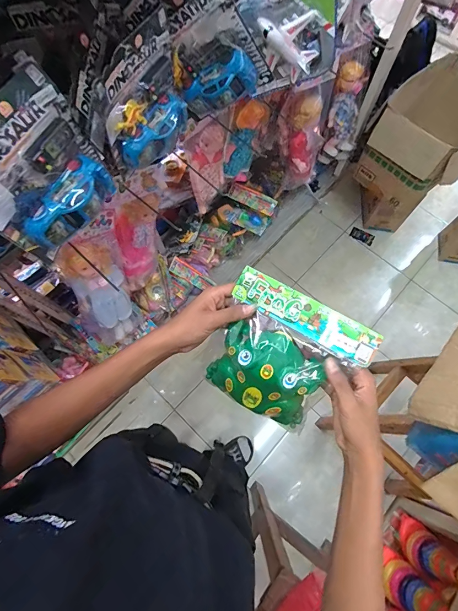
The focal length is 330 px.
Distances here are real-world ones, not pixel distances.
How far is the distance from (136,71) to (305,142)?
2.639 ft

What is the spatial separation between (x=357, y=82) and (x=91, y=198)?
3.571ft

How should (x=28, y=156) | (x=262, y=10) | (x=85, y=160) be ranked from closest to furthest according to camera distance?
(x=28, y=156), (x=85, y=160), (x=262, y=10)

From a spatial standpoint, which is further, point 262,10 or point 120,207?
point 120,207

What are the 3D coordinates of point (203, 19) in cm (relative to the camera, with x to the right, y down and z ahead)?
(-4.3, -47.8, 54.1)

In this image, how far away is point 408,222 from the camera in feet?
5.363

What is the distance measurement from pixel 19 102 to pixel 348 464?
0.602 m

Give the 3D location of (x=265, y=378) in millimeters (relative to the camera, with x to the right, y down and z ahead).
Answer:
(47, 92, 417)

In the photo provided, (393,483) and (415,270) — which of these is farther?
(415,270)

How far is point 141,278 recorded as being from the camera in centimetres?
113.3

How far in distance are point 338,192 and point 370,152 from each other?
0.414 meters

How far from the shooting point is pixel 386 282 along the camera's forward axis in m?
1.542

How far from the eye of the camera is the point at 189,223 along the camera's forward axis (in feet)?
4.423

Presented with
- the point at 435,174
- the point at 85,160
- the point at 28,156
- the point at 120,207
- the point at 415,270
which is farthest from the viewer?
the point at 415,270

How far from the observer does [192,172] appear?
1.068 m

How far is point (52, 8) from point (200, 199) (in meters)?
0.661

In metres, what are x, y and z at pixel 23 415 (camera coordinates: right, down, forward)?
(-0.235, 0.125, 0.386)

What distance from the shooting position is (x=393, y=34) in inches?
40.78

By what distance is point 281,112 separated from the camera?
1.112 metres

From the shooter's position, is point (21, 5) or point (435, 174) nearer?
point (21, 5)

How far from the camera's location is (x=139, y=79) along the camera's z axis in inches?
20.79

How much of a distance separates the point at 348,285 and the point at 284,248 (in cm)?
35.0

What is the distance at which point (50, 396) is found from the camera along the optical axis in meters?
0.395
